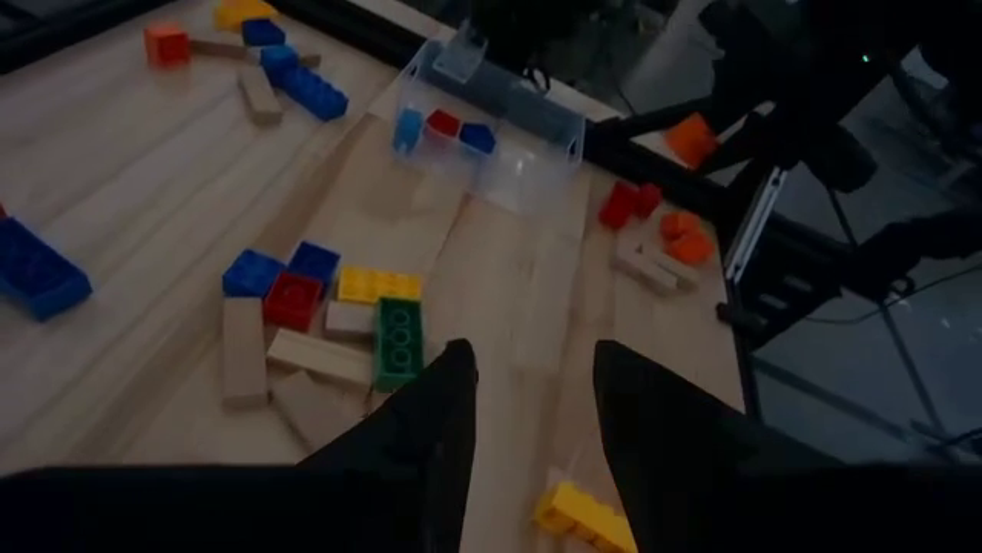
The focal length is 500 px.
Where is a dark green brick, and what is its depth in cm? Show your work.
Location: (401, 314)
Edge pixels: (376, 344), (422, 344)
Apparent size = 422 - 376 = 46 px
True size: about 3.2 cm
Depth = focal length * true size / apparent size = 500 * 3.2 / 46 = 34.8 cm
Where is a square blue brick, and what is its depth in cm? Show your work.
Location: (253, 271)
Edge pixels: (237, 295), (265, 255)
Apparent size = sqrt((265 - 237)^2 + (295 - 255)^2) = 49 px
True size: about 3.5 cm
Depth = focal length * true size / apparent size = 500 * 3.5 / 49 = 35.7 cm
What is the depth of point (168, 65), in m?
0.48
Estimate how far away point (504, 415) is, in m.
0.38
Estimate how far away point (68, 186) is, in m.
0.37
